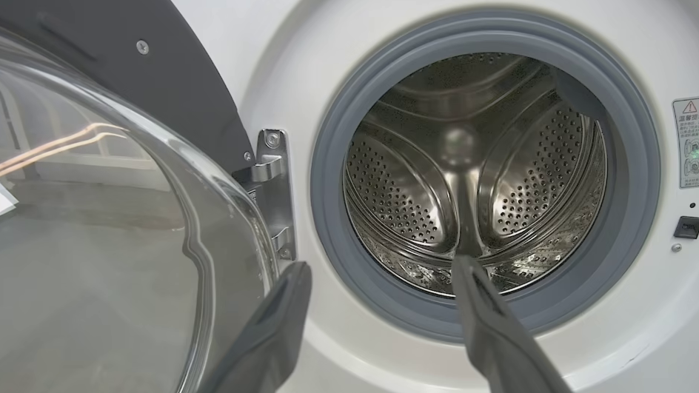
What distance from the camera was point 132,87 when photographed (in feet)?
0.639

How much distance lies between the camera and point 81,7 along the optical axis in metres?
0.170

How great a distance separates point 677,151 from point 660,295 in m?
0.141

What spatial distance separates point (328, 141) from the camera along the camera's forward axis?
0.318m

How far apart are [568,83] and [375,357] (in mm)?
331

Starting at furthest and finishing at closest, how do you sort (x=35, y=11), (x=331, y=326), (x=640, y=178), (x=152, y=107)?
1. (x=331, y=326)
2. (x=640, y=178)
3. (x=152, y=107)
4. (x=35, y=11)

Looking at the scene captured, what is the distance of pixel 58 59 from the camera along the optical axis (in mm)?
164

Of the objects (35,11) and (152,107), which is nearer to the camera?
(35,11)

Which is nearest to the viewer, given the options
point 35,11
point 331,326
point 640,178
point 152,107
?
point 35,11

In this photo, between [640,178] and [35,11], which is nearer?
[35,11]

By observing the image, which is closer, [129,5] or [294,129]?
[129,5]

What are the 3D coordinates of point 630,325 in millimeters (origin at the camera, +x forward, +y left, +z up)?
(321, -275, -127)

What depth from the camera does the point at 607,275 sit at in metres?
0.309

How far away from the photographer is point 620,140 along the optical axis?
0.897 ft

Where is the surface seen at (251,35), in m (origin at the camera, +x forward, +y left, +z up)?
(0.284, 0.073, 0.122)

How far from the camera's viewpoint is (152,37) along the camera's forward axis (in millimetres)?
204

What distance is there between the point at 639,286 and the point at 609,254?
49mm

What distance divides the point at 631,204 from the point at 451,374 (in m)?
0.250

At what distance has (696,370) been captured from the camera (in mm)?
306

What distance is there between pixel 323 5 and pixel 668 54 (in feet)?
0.854

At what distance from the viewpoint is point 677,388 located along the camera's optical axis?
31.7 centimetres

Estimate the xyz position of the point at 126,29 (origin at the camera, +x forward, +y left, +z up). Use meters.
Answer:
(0.190, 0.110, 0.082)

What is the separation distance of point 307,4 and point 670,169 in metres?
0.318
